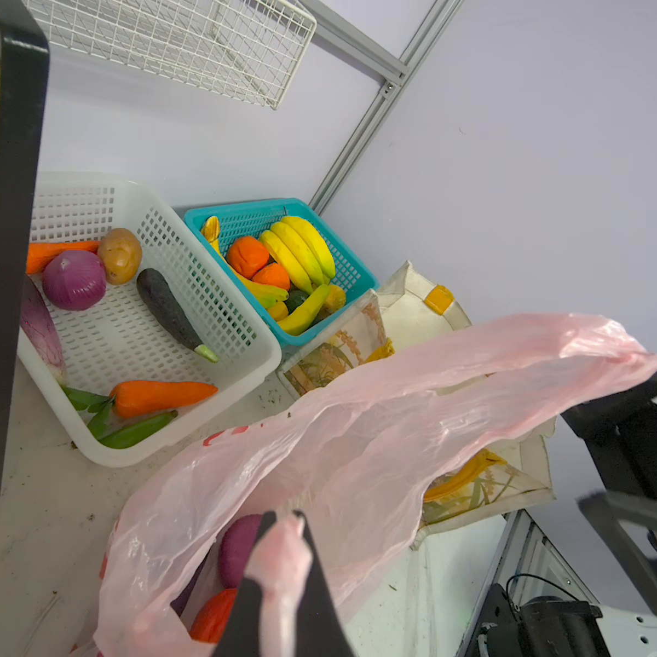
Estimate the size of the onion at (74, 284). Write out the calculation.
True size ≈ 6.9 cm
Opposite edges: (74, 250), (74, 310)
Size in pixels = 310 − 250 = 60 px
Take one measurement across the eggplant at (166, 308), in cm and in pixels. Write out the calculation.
True size ≈ 13.2 cm
Opposite edges: (142, 272), (196, 352)
Size in pixels = √((196 − 142)² + (352 − 272)²) = 97 px
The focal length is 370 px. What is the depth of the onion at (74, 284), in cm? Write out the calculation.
Depth = focal length × true size ÷ size in pixels = 370 × 6.9 ÷ 60 = 42.5 cm
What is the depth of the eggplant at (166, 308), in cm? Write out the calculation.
Depth = focal length × true size ÷ size in pixels = 370 × 13.2 ÷ 97 = 50.4 cm
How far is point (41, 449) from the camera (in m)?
0.374
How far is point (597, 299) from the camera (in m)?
0.602
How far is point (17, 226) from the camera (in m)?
0.147
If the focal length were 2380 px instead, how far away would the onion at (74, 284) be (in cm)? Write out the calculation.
Depth = focal length × true size ÷ size in pixels = 2380 × 6.9 ÷ 60 = 273.7 cm
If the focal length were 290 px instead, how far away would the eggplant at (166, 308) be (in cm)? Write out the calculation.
Depth = focal length × true size ÷ size in pixels = 290 × 13.2 ÷ 97 = 39.5 cm
